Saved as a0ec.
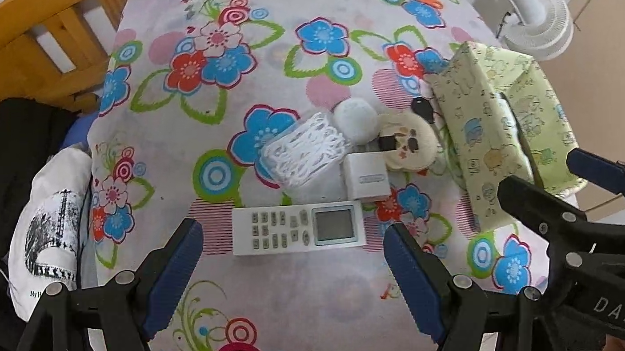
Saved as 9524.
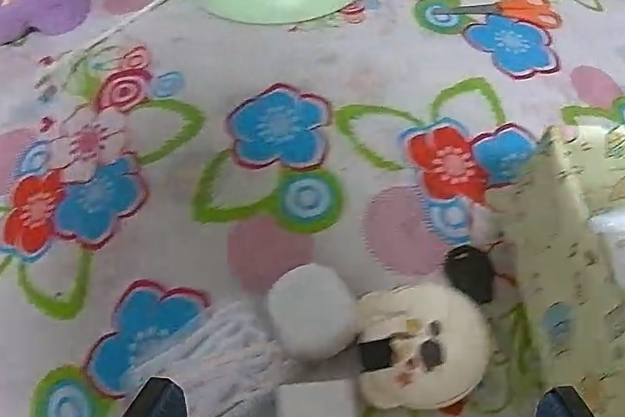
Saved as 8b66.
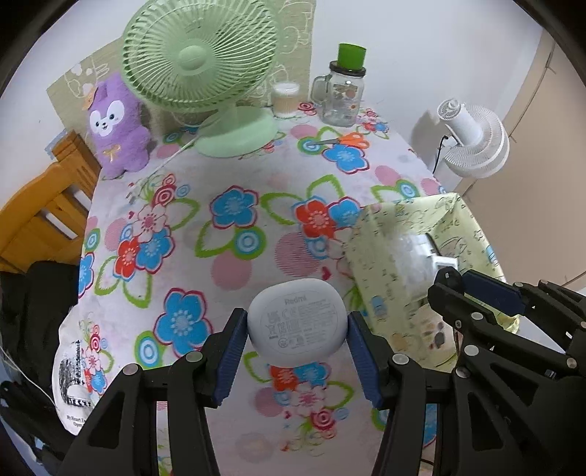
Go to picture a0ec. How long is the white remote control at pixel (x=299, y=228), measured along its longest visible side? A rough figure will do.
Probably 12 cm.
